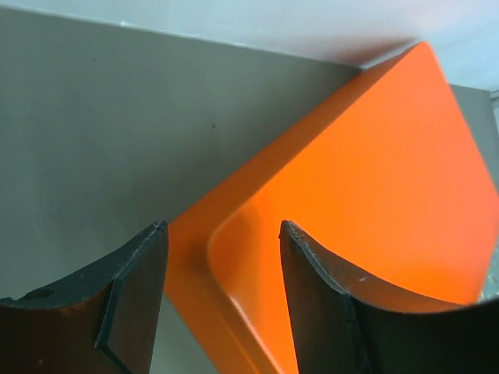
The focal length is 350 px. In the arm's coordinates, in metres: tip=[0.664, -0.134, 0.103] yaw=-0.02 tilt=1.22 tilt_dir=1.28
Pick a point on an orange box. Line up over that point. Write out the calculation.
Orange box: at (380, 174)
Where the gripper would land: (222, 230)
Error right in the picture ≈ 0.128 m
Error up in the picture ≈ 0.048 m
Picture right, in the arm's axes = (cos(yaw), sin(yaw)) = (cos(-0.02), sin(-0.02)) = (1.000, -0.020)
Picture up, in the arm's axes = (-sin(yaw), cos(yaw)) = (0.020, 1.000)
Move = error right × picture right + error up × picture up = 0.128 × (1.000, -0.020) + 0.048 × (0.020, 1.000) = (0.129, 0.045) m
Target = tip + move = (0.664, -0.134) + (0.129, 0.045) = (0.793, -0.089) m
Distance to move = √(0.129² + 0.045²) = 0.137 m
Lined up to begin with (within 0.02 m)? 0.137 ≥ 0.02, so no
